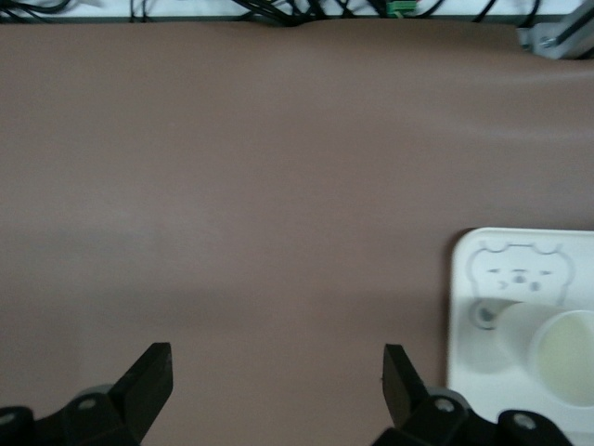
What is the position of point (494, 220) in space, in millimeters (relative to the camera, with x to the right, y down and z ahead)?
(199, -6, 366)

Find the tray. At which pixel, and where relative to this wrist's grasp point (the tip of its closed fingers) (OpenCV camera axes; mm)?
(462, 307), offset (175, 19, 198)

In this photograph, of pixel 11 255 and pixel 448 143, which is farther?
pixel 11 255

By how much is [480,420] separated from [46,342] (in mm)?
443

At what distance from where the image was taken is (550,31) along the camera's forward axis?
0.361m

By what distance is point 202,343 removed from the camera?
0.381 meters

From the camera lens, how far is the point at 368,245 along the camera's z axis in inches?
14.70

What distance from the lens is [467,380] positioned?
1.179 ft

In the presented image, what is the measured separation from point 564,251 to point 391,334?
193 millimetres

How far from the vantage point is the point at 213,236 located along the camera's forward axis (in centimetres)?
38.3

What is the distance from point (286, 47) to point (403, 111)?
142mm

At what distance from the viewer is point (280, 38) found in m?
0.385

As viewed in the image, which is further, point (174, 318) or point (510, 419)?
point (174, 318)

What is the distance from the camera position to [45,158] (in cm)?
39.7

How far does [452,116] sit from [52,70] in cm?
44.1

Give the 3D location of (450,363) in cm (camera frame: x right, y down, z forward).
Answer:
(15.2, 13.8, 36.1)

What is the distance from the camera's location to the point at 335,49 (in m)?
0.381

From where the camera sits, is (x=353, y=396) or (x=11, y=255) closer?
(x=353, y=396)

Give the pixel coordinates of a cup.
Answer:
[557,352]
